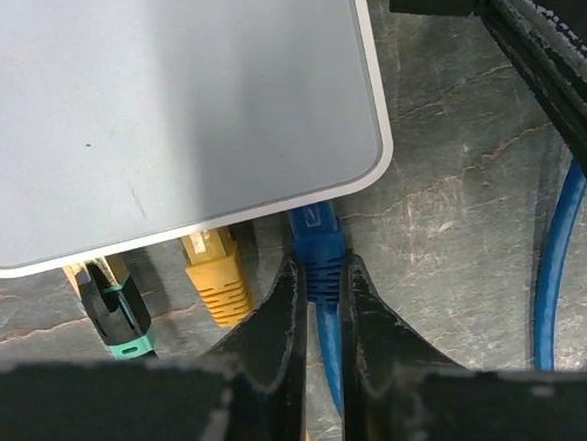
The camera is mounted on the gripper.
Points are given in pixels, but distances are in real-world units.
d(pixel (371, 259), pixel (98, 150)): 8.0 cm
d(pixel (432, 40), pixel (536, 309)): 9.3 cm
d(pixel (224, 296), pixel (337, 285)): 3.5 cm
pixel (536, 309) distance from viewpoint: 16.1 cm
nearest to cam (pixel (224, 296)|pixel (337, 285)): pixel (337, 285)
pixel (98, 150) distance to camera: 11.7 cm
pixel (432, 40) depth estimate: 12.6 cm
